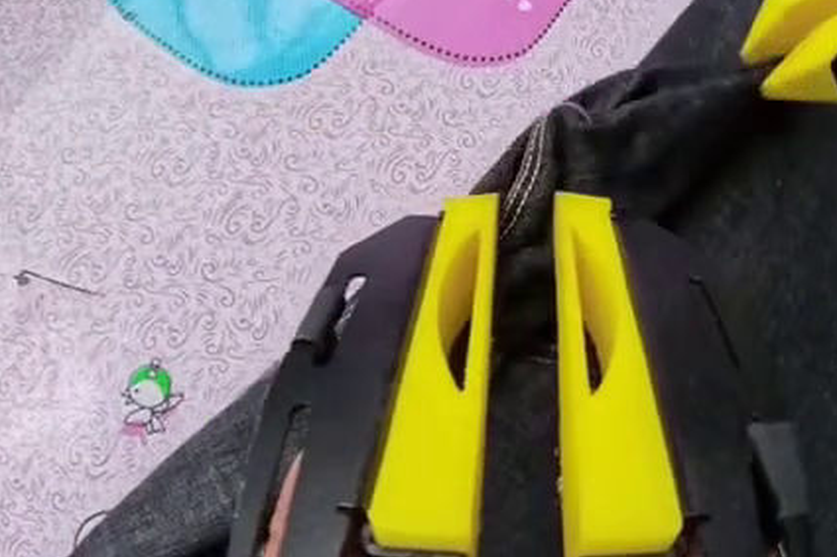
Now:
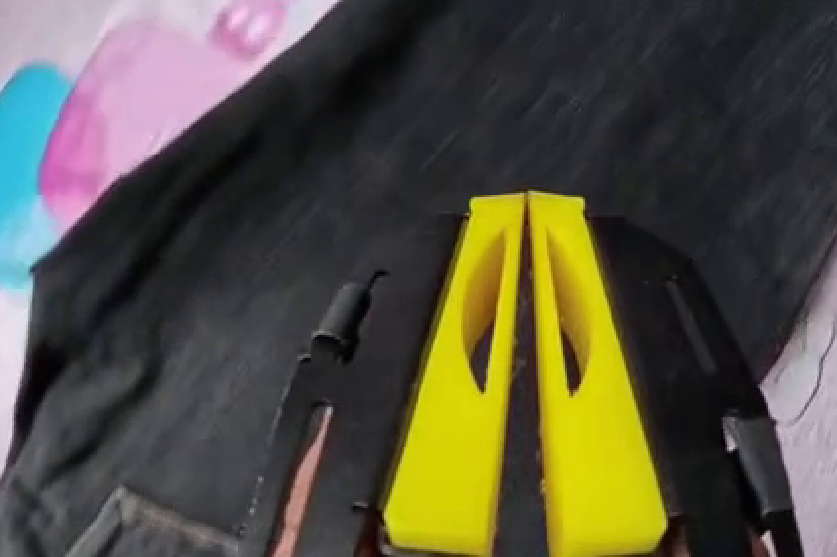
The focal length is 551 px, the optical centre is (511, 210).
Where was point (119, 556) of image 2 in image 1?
hidden
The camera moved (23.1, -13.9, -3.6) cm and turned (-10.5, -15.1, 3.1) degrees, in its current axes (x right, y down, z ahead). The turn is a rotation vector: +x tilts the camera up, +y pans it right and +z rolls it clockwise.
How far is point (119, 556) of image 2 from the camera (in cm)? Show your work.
Same point in image 1: hidden, so can't triangulate
Depth by eye ≈ 20.9 cm
